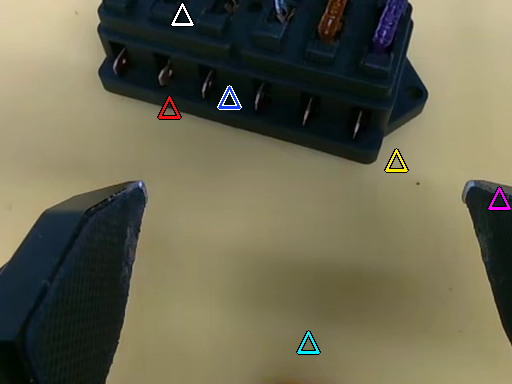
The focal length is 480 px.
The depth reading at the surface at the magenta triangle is 8.8 cm.
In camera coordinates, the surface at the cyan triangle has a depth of 12.1 cm.
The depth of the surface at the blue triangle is 14.6 cm.
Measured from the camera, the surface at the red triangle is 15.5 cm away.
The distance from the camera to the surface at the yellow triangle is 14.5 cm.
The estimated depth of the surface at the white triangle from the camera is 13.6 cm.
